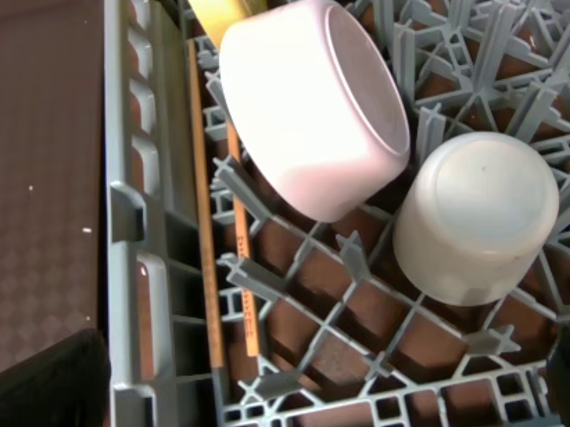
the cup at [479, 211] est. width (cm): 6
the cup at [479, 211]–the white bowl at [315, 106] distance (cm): 8
